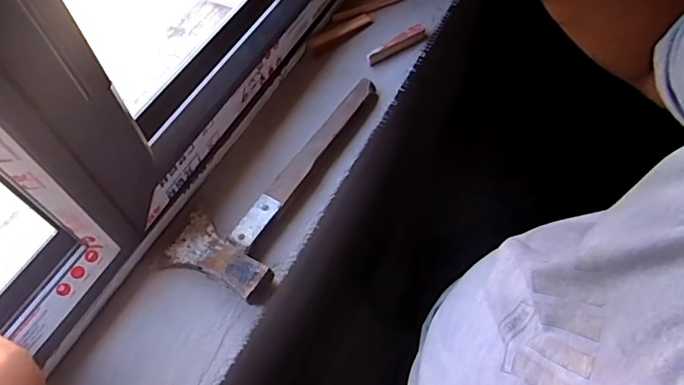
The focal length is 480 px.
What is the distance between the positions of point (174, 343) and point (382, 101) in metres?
0.413

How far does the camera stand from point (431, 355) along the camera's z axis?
1.629 ft

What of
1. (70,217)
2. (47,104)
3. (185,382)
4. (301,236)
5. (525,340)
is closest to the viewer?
(47,104)

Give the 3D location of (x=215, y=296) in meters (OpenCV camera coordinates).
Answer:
(-0.143, 0.117, 0.543)

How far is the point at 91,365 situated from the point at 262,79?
38.9cm

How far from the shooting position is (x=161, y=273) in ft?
1.796

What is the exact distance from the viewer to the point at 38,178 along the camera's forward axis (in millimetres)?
389

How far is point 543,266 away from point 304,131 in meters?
0.377

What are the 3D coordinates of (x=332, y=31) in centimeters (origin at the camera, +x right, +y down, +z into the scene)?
(-1.5, -24.7, 73.9)

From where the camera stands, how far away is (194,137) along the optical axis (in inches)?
21.77

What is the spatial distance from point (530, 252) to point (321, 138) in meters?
0.296

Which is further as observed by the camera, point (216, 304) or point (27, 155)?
point (216, 304)

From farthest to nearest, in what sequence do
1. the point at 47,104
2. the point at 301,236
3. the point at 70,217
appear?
the point at 301,236 → the point at 70,217 → the point at 47,104

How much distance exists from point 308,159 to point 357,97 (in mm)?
115

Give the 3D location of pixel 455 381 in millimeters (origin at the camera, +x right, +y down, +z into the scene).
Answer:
(105, 175, 445)

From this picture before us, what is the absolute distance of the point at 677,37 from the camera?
402 mm

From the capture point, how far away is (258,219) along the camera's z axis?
56.2cm

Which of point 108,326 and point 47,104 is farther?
point 108,326

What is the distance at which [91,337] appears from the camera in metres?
0.508

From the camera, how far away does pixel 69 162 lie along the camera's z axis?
0.402 meters

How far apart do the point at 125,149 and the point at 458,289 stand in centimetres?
37.1

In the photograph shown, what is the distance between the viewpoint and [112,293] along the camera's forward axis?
0.525 m

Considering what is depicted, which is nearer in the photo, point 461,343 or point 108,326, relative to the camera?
point 461,343
